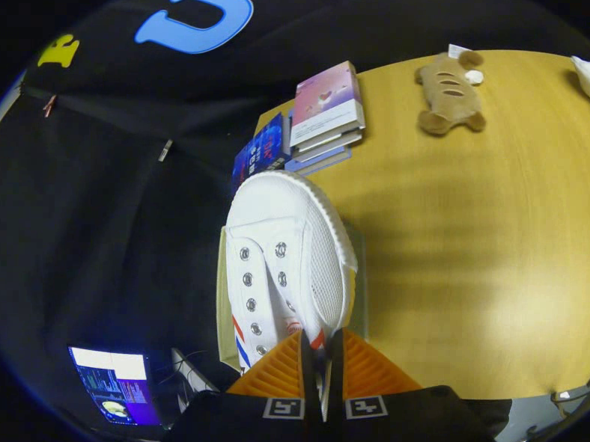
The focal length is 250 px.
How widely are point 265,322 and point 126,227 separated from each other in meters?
1.02

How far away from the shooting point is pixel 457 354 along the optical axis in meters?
0.26

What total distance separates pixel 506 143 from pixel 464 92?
4.86 inches

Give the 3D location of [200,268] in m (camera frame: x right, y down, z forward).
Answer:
(-0.433, 0.236, 1.038)

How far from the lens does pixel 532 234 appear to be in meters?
0.22

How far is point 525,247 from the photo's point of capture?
22.7 cm

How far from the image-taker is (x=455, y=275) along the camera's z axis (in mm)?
301

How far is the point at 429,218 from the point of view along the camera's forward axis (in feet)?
1.17

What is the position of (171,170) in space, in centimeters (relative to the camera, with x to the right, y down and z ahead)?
(-58.5, -27.2, 103.0)

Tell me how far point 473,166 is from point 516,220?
0.12 meters

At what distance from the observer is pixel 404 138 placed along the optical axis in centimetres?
42.5

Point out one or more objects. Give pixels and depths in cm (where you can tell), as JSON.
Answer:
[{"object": "pale wooden tabletop", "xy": [513, 254], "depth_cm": 24.0}, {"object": "white canvas lace-up shoe", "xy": [288, 254]}]

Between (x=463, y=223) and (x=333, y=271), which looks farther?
(x=463, y=223)

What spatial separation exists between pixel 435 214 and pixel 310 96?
41.8 centimetres

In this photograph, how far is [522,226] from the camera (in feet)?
0.78

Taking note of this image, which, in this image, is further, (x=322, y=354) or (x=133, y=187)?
(x=133, y=187)

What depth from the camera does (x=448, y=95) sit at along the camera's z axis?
1.003 ft

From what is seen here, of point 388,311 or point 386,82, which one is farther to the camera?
point 386,82
